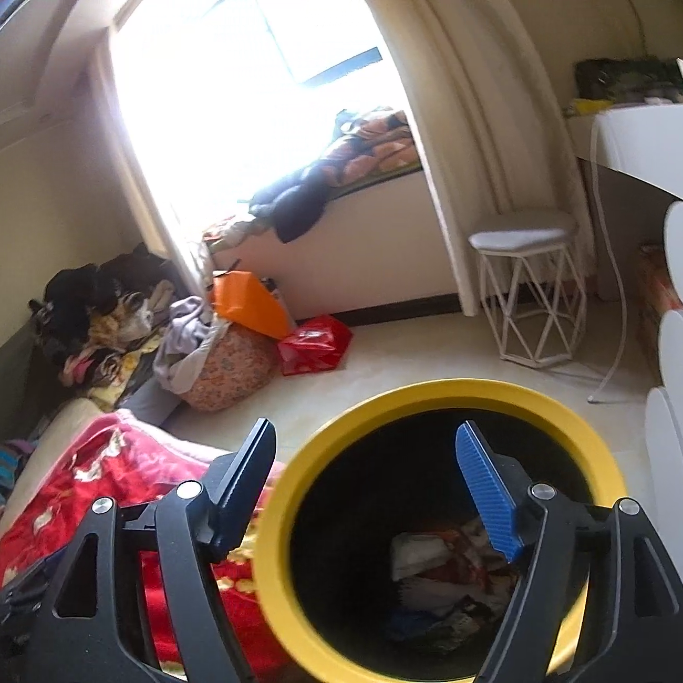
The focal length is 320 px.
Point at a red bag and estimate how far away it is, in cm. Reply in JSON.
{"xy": [317, 344], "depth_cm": 145.9}
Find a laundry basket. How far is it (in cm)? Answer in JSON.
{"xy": [378, 473], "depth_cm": 29.9}
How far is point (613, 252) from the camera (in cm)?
89.7
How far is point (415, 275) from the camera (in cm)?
139.1
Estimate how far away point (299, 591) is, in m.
0.181
